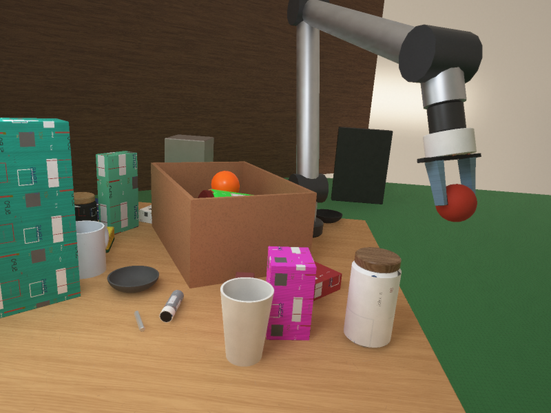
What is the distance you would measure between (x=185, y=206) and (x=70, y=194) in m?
0.188

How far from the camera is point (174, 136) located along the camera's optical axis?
2289 mm

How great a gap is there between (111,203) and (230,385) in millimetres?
611

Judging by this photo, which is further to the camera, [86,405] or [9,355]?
[9,355]

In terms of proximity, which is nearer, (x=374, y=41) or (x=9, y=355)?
(x=9, y=355)

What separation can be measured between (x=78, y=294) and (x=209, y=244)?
23.4 centimetres

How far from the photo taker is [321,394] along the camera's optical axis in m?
0.497

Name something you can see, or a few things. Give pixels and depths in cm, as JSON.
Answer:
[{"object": "ball", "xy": [458, 204], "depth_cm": 56.6}, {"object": "box", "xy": [290, 292], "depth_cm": 58.1}, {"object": "jar", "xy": [372, 297], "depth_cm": 56.9}]

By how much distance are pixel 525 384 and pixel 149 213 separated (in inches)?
62.37

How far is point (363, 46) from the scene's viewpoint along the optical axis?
747 millimetres

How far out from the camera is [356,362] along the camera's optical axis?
1.844 ft

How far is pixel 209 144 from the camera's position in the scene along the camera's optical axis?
2.312 metres

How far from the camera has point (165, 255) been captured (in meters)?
0.883

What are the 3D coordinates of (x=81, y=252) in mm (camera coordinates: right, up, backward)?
(-357, -84, -735)

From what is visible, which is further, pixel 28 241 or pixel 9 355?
pixel 28 241

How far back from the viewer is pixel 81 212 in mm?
931

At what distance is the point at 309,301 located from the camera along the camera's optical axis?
0.587m

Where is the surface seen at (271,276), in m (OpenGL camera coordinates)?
(-0.005, -0.100, -0.572)
